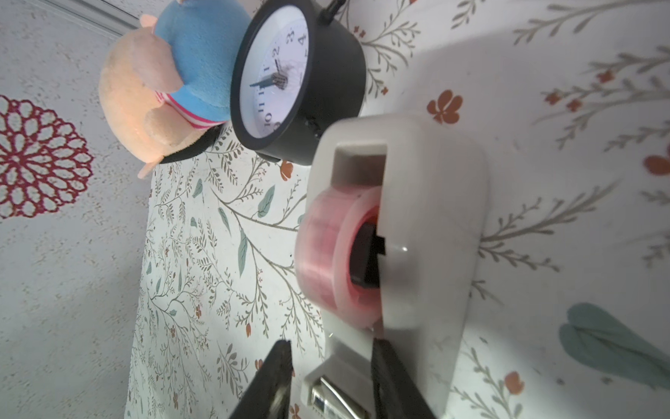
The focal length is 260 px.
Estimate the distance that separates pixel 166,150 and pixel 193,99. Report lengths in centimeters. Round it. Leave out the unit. 8
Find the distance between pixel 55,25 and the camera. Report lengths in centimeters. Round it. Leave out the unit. 39
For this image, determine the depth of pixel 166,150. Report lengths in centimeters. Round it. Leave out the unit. 23
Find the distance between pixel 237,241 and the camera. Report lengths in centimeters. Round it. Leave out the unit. 24
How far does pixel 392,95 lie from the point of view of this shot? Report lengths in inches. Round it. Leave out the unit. 5
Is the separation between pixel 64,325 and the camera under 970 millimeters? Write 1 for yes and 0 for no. 1
